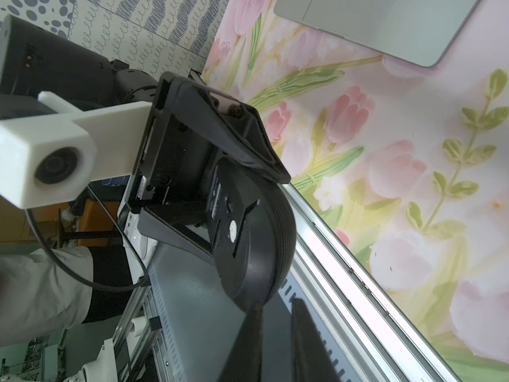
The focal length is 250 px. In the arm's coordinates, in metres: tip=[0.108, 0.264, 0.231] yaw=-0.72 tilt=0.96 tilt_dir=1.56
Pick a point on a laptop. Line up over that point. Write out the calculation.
Laptop: pixel (393, 2)
Where the gripper would land: (425, 260)
Error right in the image ≈ -0.001 m
Error up in the image ≈ 0.277 m
Image right, in the arm's axes = (cos(yaw), sin(yaw)) = (cos(-0.72), sin(-0.72)) = (0.752, -0.659)
Image up, in the arm's axes = (-sin(yaw), cos(yaw)) = (0.659, 0.752)
Move = error right × image right + error up × image up = -0.001 × (0.752, -0.659) + 0.277 × (0.659, 0.752) = (0.182, 0.209) m
New position = tip + move = (0.108, 0.264) + (0.182, 0.209) = (0.290, 0.473) m
Distance to move = √(0.182² + 0.209²) = 0.277 m
Lined up before the move (within 0.02 m)? 0.277 ≥ 0.02, so no
